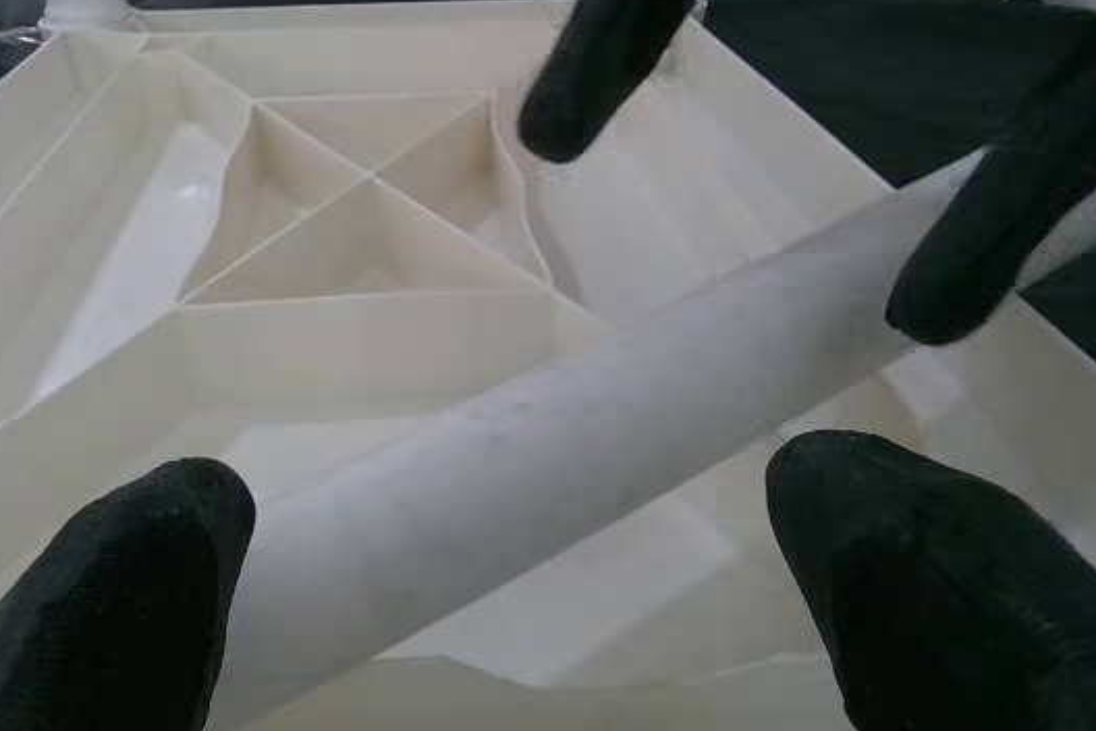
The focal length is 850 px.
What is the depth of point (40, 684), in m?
0.062
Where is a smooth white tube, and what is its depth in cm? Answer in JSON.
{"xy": [378, 551], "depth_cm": 11.2}
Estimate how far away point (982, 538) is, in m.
0.068
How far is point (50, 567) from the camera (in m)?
0.071
